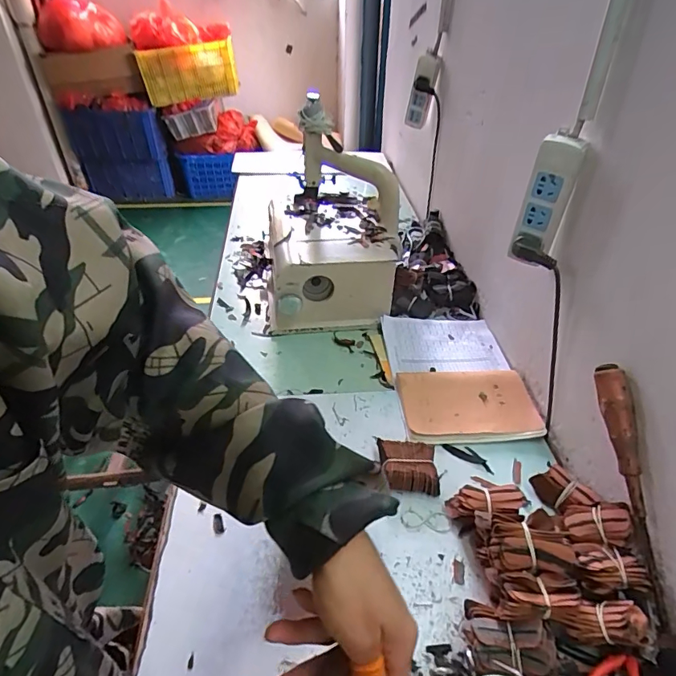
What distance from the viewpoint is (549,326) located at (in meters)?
0.800

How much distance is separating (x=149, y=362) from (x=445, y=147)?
0.929 m

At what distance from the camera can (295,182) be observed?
1.396 meters

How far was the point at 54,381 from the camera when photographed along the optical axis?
0.284 m

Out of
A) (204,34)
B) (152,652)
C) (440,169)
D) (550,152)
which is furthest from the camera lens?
(204,34)

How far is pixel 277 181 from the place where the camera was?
56.34 inches

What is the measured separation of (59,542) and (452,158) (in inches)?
39.00

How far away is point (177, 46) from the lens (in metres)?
2.412

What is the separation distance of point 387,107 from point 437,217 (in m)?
0.674

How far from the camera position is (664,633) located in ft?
1.551

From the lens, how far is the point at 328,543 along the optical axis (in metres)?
0.285

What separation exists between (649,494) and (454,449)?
0.784ft

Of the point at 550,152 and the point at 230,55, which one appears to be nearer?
the point at 550,152

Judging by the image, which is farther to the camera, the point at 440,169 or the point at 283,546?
the point at 440,169

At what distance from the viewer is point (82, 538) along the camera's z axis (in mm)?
395

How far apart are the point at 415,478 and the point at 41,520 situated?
0.426 m

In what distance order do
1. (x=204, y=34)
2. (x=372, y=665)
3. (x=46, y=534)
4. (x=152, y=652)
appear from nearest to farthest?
(x=372, y=665)
(x=46, y=534)
(x=152, y=652)
(x=204, y=34)

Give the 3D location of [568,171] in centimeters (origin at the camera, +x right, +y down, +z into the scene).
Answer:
(28.5, -20.6, 56.5)

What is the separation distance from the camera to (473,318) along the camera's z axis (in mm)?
923

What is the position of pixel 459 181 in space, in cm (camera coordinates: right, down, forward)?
(27.4, -35.2, 103.4)

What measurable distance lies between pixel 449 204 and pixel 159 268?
0.903m

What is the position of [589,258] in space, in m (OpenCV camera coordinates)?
(0.325, -0.103, 0.591)

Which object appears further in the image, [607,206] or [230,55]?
[230,55]
